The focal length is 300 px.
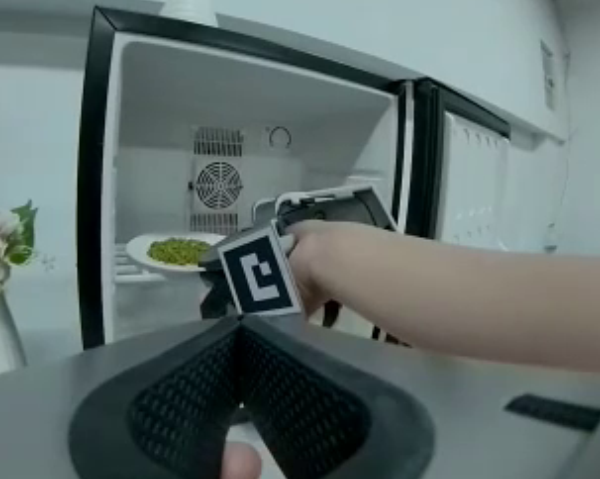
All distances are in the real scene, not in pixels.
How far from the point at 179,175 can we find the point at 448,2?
1462mm

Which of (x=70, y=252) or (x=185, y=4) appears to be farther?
(x=70, y=252)

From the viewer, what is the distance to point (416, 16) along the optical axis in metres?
0.97

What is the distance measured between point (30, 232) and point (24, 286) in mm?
532

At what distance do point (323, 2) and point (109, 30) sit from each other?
80.2 centimetres

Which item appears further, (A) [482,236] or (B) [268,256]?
(A) [482,236]

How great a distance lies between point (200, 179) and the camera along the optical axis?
46.3 cm

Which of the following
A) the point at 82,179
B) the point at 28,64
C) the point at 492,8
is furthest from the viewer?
the point at 492,8

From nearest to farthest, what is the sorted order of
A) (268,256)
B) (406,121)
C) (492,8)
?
(268,256) → (406,121) → (492,8)

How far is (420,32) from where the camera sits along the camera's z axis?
993mm

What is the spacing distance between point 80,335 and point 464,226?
0.74 m

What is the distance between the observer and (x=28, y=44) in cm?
44.4

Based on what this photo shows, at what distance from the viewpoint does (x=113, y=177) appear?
8.92 inches

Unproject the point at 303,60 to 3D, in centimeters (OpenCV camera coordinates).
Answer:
(1.1, -19.8, 29.7)

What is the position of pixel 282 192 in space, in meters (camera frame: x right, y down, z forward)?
(-0.033, -0.088, 0.567)

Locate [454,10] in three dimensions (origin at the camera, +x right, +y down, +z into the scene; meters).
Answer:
(0.783, -1.004, 1.110)

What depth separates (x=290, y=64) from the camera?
0.942 ft

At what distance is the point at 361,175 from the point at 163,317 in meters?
0.41

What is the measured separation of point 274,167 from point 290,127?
8.3 cm

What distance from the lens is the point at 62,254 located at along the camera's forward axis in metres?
0.63

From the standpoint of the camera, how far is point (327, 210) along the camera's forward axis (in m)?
0.26

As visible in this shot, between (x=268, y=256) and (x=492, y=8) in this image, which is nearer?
(x=268, y=256)

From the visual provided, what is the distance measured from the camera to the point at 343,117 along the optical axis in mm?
474
